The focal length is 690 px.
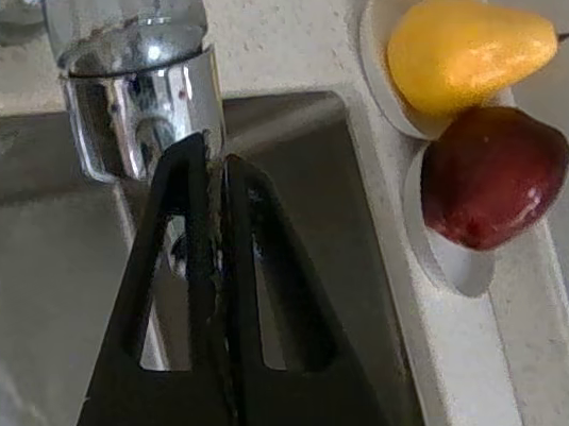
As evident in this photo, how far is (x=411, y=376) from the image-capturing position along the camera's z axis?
43.8 cm

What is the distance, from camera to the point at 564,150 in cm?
44.1

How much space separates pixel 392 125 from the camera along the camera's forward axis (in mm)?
437

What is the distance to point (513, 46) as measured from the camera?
1.426 ft

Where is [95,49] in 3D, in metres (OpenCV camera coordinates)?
(-0.051, -0.044, 0.179)

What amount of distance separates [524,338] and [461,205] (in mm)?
133

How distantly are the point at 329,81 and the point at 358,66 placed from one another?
4.1 centimetres

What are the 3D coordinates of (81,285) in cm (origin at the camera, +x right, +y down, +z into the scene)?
(-14.3, 5.1, 46.9)

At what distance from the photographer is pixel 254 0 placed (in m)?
0.318

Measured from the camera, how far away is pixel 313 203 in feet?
1.473

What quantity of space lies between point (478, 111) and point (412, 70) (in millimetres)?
48

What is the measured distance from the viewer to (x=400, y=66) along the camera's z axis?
0.437 meters

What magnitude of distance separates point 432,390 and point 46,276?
0.825 feet

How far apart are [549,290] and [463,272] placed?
0.087 metres

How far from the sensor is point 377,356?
1.461ft

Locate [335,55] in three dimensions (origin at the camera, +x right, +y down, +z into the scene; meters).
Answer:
(0.025, -0.084, 0.378)

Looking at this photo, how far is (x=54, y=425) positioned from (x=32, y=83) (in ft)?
0.985

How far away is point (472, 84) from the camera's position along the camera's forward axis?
0.440 metres
